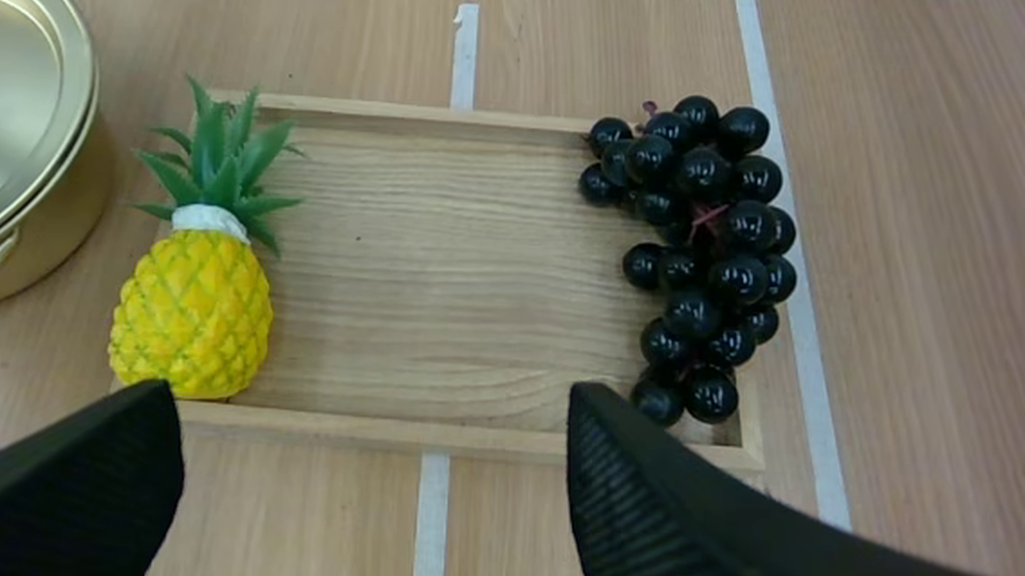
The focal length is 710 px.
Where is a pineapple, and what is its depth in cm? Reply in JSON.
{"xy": [192, 315], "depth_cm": 25.2}
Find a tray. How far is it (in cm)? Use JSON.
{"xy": [450, 288], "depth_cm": 32.0}
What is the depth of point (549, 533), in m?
0.282
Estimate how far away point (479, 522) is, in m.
0.283
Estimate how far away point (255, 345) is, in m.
0.269
